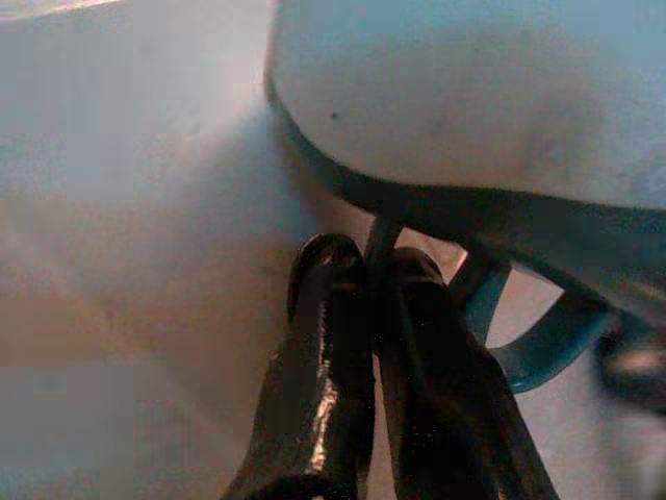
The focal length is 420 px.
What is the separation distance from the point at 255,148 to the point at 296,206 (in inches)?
0.79

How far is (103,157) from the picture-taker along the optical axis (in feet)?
0.254

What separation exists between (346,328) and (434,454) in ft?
0.072

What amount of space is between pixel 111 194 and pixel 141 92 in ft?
0.072

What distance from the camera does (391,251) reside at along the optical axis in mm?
78

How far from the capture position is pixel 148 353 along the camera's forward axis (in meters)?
0.077

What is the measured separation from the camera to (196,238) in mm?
85

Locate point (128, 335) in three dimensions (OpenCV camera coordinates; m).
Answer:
(-0.036, 0.017, 0.075)

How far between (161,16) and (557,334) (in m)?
0.107

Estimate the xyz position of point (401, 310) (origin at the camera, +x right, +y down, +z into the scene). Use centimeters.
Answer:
(1.1, 1.1, 6.7)

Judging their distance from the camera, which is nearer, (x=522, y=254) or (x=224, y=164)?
(x=522, y=254)

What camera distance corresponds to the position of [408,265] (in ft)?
0.245

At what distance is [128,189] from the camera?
0.260ft

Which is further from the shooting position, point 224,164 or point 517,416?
point 224,164

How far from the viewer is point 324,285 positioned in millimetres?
69

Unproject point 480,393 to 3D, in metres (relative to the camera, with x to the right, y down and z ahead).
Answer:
(0.022, 0.022, 0.060)

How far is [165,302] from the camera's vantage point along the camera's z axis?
8.0 centimetres

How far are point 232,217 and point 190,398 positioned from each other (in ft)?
0.121

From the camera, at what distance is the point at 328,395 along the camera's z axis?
0.060 meters

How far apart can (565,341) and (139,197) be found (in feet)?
0.301

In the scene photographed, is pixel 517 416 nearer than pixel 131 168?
Yes
